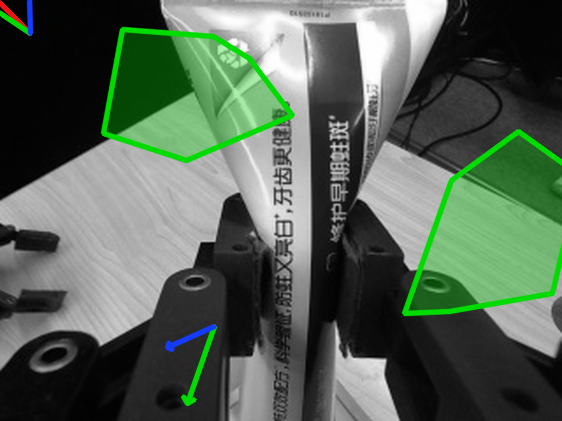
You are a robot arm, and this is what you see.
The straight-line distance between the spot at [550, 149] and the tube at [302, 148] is 1557 mm.
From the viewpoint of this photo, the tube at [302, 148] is 76 mm away.
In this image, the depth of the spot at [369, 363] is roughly 305 mm.
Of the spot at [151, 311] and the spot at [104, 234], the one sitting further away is the spot at [104, 234].
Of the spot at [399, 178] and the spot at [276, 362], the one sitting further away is the spot at [399, 178].
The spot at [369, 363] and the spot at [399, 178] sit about 214 mm from each other.
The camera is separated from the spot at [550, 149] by 1330 mm.
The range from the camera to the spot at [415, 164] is 447 mm.
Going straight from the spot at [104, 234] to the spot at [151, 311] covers 122 mm.
